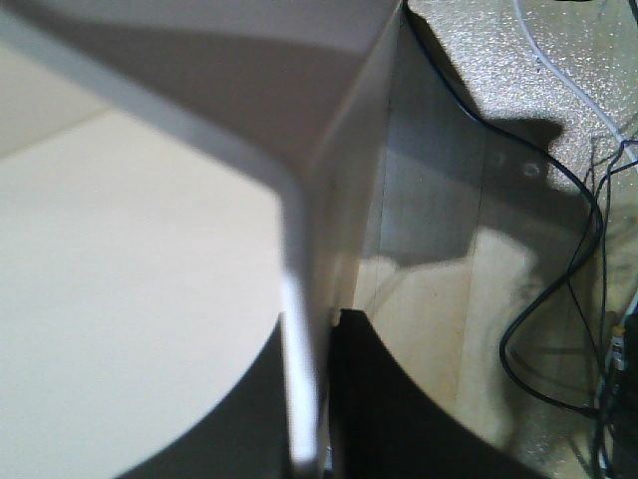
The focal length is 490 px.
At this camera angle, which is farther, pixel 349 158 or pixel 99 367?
pixel 99 367

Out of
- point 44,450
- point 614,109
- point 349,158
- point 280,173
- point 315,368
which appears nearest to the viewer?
point 280,173

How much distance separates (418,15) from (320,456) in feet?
2.01

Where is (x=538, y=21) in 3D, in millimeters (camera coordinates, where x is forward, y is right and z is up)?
(590, 257, 238)

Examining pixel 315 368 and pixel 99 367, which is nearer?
pixel 315 368

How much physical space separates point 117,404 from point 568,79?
0.60 m

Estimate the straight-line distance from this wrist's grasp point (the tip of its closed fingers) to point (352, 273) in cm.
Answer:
5.5

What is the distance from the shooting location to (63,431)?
0.22 m

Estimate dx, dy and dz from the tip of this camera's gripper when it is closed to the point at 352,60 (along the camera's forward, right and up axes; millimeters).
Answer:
(6, 8, 72)

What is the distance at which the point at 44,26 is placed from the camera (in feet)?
0.42

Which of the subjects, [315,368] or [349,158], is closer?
[315,368]

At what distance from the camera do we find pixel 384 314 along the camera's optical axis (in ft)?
2.31

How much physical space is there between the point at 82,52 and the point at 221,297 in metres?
0.16

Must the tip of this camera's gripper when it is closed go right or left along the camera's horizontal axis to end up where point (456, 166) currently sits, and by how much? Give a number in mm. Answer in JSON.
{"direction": "right", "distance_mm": 176}

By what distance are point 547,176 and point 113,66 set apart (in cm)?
60.4

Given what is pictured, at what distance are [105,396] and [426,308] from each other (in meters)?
0.53

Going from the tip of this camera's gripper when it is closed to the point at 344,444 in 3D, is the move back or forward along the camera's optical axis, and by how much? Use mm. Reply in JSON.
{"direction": "back", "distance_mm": 36}

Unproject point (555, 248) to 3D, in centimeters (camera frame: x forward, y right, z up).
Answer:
(64.2, 30.2, -3.4)

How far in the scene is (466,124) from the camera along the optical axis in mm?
634

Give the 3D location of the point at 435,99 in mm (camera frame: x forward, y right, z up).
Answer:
(636, 146, 158)

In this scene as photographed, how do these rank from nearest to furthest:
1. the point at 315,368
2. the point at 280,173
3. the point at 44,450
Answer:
the point at 280,173 < the point at 315,368 < the point at 44,450

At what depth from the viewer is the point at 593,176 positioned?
620mm

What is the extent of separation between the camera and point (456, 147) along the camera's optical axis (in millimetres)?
641

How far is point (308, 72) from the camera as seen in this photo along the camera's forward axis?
121 mm

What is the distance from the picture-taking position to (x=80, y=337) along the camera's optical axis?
0.24 metres

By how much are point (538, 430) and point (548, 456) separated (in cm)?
4.2

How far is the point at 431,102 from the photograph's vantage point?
2.091 feet
